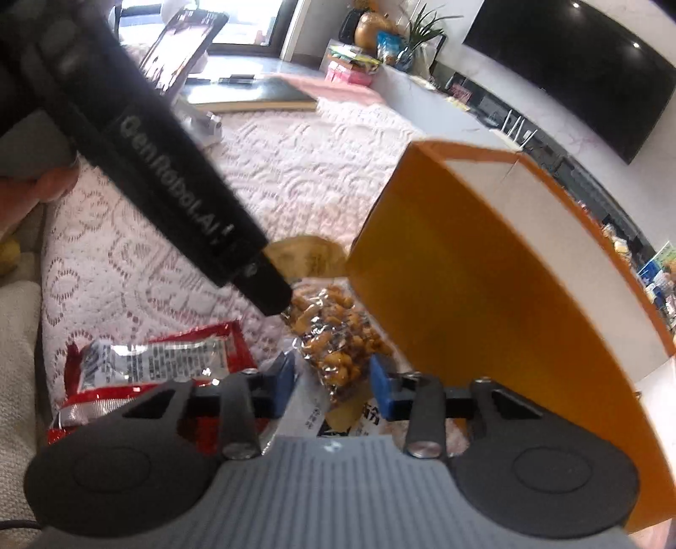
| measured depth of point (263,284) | 12.5 centimeters. |
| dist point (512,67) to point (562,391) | 187.4 centimeters. |
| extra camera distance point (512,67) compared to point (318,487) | 117.2 centimeters. |
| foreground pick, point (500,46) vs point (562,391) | Point (562,391). |
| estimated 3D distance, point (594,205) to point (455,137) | 89.9 centimeters. |
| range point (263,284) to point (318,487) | 8.9 centimeters. |
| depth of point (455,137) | 154.6 centimeters. |
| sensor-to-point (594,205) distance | 126.8 centimeters. |
